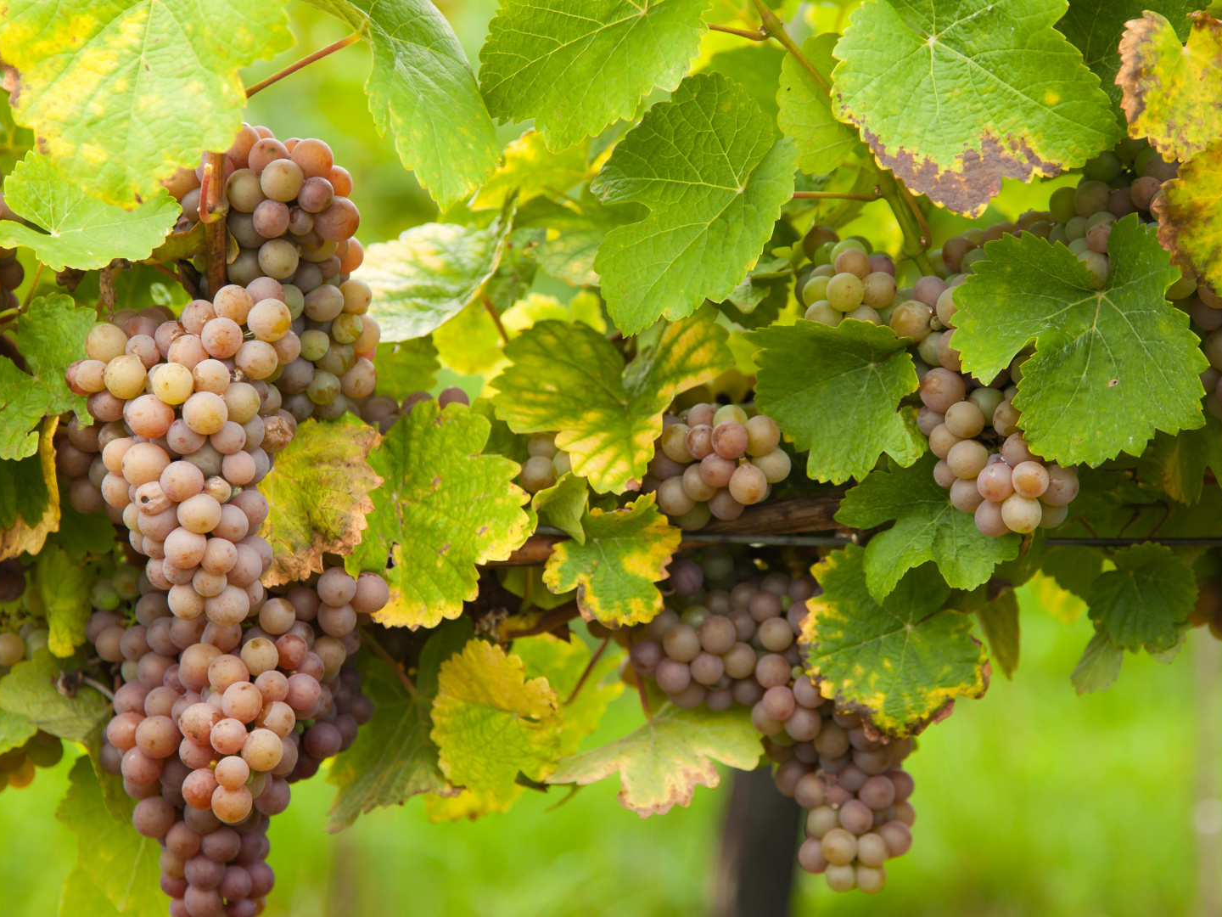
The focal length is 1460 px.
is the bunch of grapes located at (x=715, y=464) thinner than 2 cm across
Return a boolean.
false

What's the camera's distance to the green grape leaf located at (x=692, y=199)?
52.9 cm

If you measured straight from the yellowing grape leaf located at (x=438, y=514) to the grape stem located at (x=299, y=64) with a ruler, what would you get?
16.6 cm

